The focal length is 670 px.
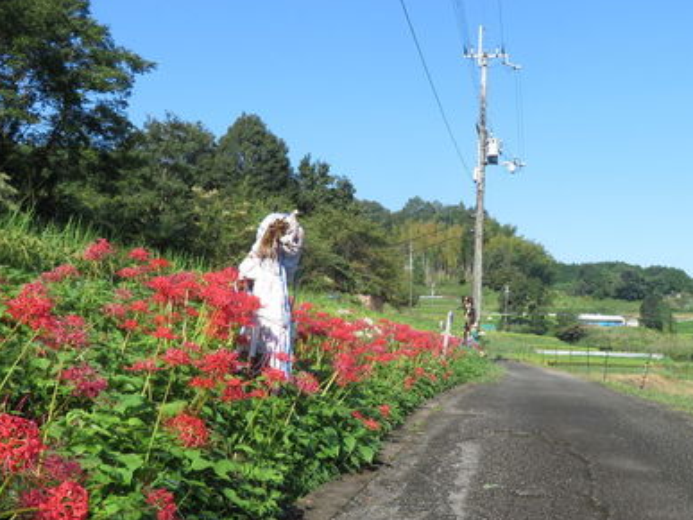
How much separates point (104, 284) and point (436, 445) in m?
3.74

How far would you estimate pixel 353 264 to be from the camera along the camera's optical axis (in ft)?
156

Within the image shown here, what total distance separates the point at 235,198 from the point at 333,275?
318 inches

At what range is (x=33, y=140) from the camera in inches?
836

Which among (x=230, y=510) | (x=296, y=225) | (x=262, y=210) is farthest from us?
(x=262, y=210)

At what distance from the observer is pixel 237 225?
3035cm

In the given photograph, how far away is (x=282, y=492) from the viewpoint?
4263 mm

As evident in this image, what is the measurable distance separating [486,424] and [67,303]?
5.63m

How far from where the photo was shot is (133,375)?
399cm

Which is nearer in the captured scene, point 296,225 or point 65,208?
point 296,225

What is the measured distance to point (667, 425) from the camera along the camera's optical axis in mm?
9708

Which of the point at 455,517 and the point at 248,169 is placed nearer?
the point at 455,517

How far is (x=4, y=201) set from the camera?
8913 mm

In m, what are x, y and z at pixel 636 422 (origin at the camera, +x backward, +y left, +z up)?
(-9.75, -4.26, -2.39)

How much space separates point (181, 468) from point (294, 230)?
311 cm

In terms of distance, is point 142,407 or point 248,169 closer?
point 142,407

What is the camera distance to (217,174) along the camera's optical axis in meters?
71.4

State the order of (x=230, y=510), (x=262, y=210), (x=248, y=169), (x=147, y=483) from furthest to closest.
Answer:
(x=248, y=169)
(x=262, y=210)
(x=230, y=510)
(x=147, y=483)

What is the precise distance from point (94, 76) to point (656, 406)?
62.9 feet

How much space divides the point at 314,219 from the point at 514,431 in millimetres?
41041

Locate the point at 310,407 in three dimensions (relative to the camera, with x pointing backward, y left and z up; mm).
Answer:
(-5430, 295, -1215)

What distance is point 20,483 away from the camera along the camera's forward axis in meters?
2.28

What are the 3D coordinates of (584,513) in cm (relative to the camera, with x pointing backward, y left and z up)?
(-459, -166, -177)
